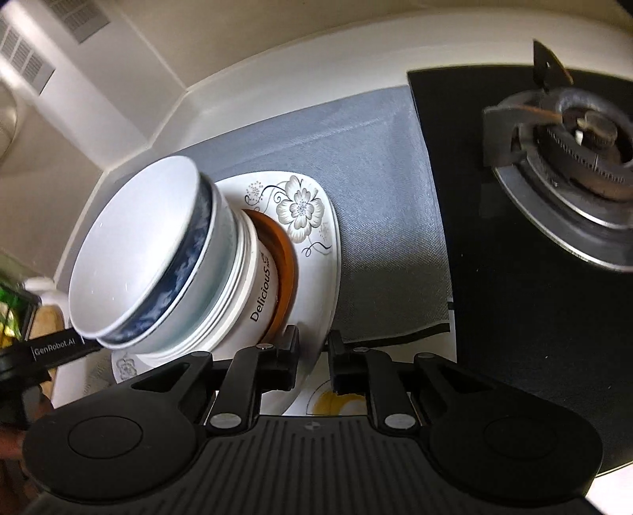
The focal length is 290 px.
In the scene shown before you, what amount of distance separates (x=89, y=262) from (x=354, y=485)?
0.647 ft

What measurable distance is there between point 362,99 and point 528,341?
11.22 inches

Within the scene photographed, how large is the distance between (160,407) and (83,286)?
0.476 ft

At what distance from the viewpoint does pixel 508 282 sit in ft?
0.53

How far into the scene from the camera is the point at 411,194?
0.696 feet

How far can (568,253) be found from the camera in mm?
149

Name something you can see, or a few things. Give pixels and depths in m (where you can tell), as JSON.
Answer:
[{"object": "blue-banded bowl", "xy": [139, 245]}, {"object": "gas burner", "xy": [574, 158]}, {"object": "brown dish", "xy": [287, 273]}, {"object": "mat", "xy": [380, 178], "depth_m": 0.233}]

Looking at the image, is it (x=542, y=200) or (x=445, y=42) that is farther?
(x=445, y=42)

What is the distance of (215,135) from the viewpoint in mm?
407

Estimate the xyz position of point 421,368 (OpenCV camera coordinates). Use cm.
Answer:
(3.1, 3.0, 7.9)

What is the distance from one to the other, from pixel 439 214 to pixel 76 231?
532 mm

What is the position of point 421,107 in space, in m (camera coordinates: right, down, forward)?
(0.108, -0.160, 0.261)

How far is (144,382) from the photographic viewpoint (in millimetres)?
69

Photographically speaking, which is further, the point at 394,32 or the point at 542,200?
the point at 394,32

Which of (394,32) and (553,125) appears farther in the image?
(394,32)

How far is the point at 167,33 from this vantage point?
0.33m

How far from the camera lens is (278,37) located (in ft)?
1.17

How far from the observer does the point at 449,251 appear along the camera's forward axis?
0.617ft
